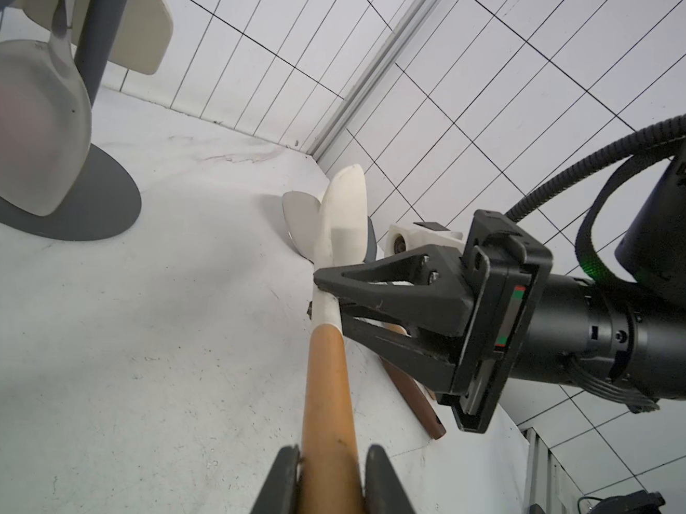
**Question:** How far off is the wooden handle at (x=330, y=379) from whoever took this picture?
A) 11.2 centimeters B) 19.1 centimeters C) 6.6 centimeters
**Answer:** A

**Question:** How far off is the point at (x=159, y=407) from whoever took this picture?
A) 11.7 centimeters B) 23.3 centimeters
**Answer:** B

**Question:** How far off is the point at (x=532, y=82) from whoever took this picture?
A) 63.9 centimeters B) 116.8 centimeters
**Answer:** A

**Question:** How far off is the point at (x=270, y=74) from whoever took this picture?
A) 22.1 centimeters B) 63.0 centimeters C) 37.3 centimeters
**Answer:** B

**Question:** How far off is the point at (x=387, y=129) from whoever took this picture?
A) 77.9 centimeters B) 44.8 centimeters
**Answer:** A

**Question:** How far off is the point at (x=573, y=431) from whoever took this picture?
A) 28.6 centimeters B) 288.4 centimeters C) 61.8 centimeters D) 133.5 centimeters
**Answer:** C

